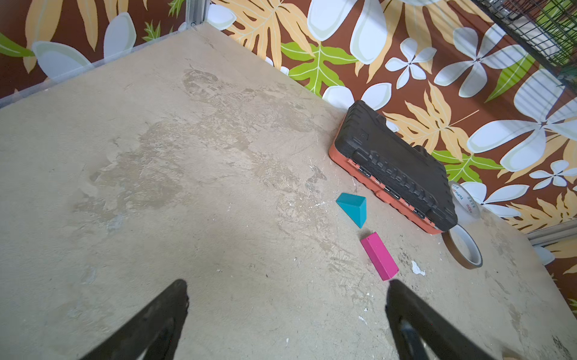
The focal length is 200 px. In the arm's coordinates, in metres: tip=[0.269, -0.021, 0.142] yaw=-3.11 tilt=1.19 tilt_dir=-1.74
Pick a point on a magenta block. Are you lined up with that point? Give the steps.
Magenta block: pixel (387, 269)
Where the gripper would land, going straight down: (222, 324)
Gap right in the image ≈ 0.222 m
Gap up in the image ≈ 0.067 m
Image right, in the arm's axes = (cos(yaw), sin(yaw)) = (cos(-3.11), sin(-3.11)) = (-1.000, -0.032)
Image up, in the arm's axes = (-sin(yaw), cos(yaw)) = (0.032, -1.000)
Move = gap right × image right + gap up × image up = 0.222 × (-1.000, -0.032) + 0.067 × (0.032, -1.000) = (-0.220, -0.074) m
New position = tip + move = (0.269, -0.021) + (-0.220, -0.074) = (0.049, -0.095) m
Length of the move = √((-0.220)² + (-0.074)²) = 0.232 m
Lined up (within 0.02 m)? 0.232 ≥ 0.02, so no
